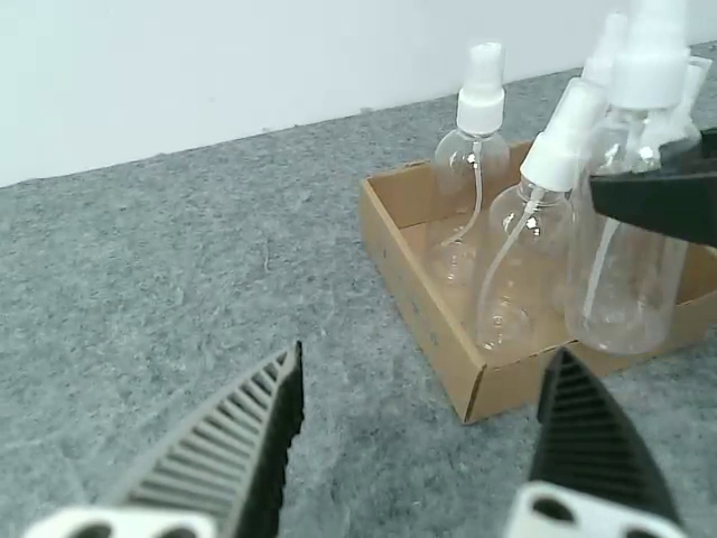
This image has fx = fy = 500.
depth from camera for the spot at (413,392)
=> That's 294mm.
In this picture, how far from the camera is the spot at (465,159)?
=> 290mm or so.
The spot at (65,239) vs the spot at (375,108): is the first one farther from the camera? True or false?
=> false
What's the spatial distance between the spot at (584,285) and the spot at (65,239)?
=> About 371mm, straight-line.
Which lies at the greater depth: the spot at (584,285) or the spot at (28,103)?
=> The spot at (28,103), it's more distant.
